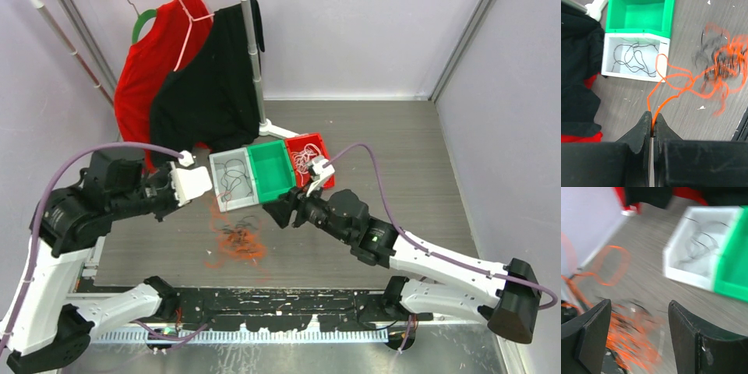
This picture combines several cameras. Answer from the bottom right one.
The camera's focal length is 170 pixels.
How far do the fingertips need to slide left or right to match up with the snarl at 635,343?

14 mm left

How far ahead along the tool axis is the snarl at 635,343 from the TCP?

67 mm

